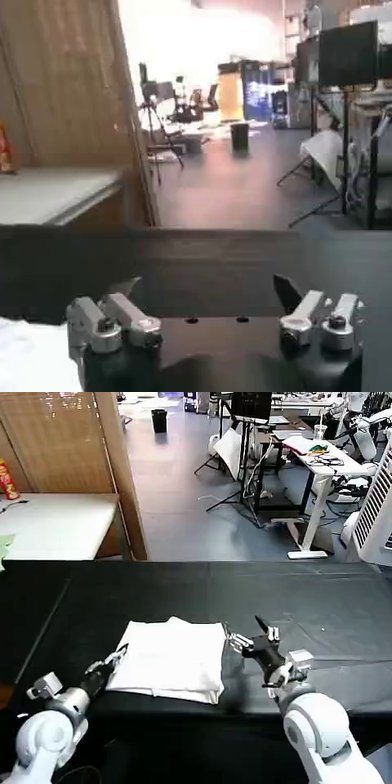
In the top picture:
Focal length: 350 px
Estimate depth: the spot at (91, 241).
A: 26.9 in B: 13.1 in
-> A
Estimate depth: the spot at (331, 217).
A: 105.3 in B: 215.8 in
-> A
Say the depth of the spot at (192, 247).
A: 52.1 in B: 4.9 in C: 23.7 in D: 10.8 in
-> C
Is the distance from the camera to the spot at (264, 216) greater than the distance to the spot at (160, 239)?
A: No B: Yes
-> B
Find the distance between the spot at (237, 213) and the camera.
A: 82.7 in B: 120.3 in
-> B
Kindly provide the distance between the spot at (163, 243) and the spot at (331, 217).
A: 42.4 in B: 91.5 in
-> B
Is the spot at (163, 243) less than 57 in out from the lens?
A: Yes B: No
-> A
